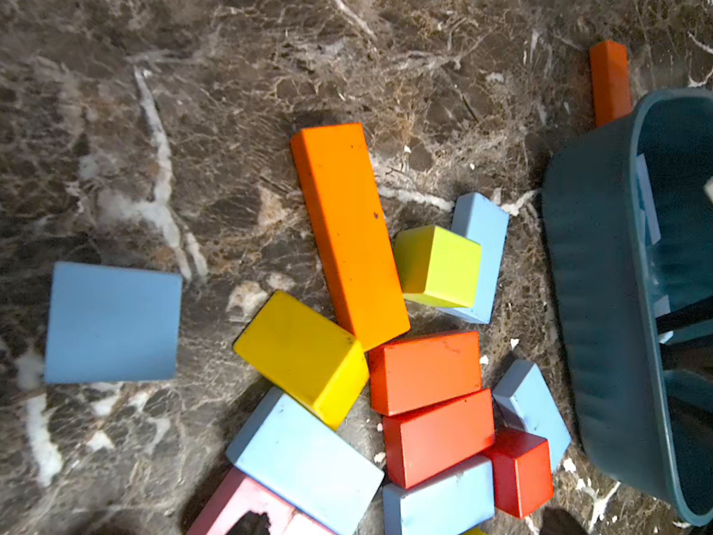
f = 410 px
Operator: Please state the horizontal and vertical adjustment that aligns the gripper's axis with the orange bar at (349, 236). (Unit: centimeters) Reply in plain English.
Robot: Shift it 2.0 cm left and 3.1 cm up.
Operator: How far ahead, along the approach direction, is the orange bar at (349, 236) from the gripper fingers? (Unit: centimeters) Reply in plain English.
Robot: About 10.1 cm along the axis.
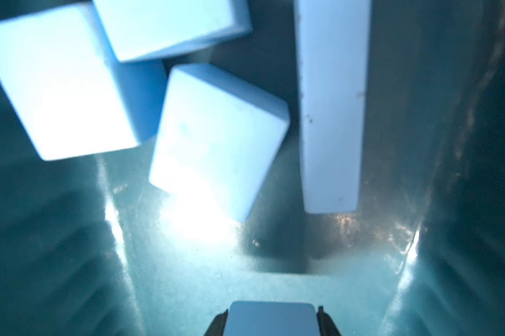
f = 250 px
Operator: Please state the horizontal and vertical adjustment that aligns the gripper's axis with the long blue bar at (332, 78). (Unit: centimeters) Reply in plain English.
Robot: Shift it 1.4 cm right and 8.2 cm up.
